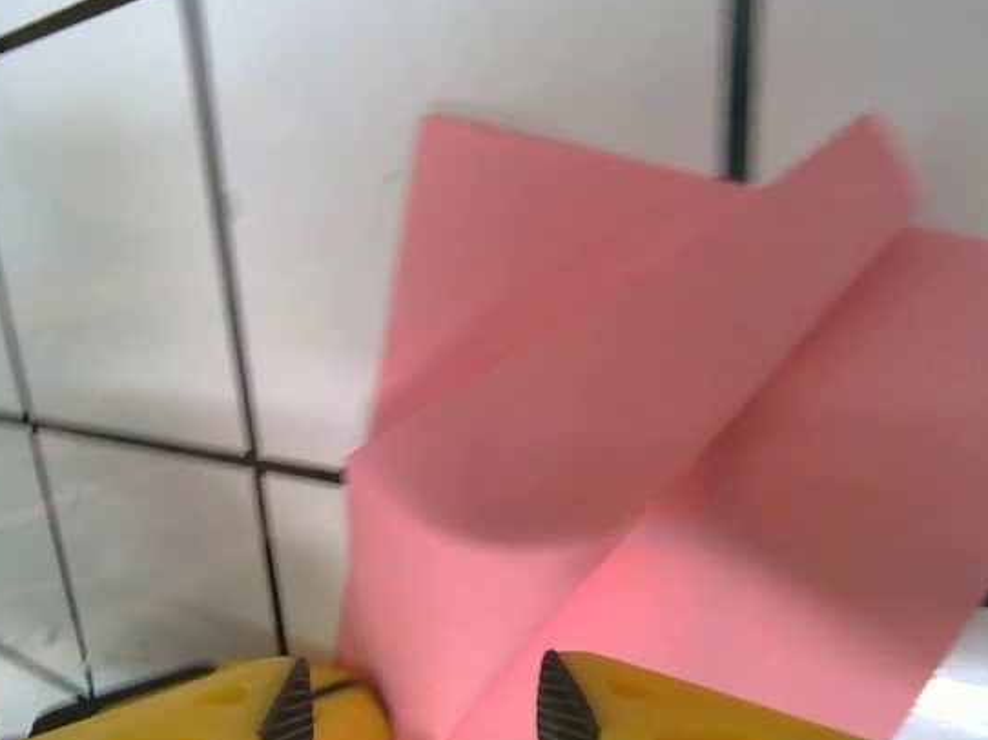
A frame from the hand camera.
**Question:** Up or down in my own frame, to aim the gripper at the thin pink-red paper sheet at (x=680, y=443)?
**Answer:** up

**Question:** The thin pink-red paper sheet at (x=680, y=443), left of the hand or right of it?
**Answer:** right

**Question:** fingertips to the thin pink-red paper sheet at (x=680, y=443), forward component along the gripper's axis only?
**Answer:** about 0.025 m

